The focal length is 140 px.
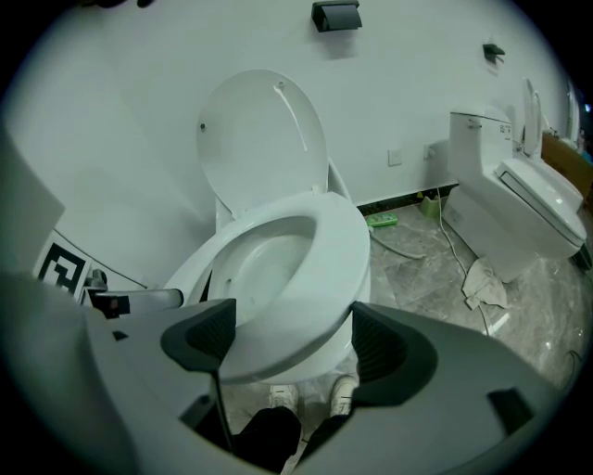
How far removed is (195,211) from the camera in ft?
2.761

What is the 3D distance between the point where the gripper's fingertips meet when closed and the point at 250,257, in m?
0.332

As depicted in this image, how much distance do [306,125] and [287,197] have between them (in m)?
0.201

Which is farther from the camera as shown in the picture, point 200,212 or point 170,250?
point 200,212

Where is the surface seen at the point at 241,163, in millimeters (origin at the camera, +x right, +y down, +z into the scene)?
(-160, -207, 369)

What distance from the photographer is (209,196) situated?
782mm

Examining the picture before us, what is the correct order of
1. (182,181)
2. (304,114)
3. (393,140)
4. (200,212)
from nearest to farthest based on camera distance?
(304,114), (393,140), (182,181), (200,212)

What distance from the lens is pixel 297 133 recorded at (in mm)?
314

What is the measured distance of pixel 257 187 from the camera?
40.4 cm

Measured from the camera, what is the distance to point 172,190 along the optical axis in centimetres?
68.6

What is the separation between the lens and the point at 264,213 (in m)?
0.388

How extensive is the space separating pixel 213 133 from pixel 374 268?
0.818 metres

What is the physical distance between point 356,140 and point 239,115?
542 millimetres

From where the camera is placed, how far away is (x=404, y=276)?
526mm

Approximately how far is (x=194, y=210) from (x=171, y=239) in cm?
28.2

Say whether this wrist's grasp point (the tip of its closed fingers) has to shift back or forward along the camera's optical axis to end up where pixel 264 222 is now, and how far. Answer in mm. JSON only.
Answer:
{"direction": "forward", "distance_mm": 269}

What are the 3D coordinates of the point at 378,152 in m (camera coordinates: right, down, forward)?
(0.426, -0.423, 0.602)

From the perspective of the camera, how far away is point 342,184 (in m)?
0.341

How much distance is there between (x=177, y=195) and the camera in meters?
0.716

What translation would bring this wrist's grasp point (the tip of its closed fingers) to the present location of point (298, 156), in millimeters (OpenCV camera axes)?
(14, -263, 241)

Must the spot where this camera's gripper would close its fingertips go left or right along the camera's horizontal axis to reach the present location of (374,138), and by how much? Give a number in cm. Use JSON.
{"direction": "right", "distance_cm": 39.5}

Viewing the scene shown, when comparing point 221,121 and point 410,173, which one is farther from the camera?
point 410,173

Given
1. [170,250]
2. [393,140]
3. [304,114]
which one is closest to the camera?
[304,114]

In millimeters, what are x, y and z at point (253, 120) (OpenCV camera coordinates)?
(-114, -306, 305)

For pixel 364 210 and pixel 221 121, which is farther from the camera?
pixel 364 210

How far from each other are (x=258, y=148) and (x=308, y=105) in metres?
0.172

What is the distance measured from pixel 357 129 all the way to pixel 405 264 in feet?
2.233
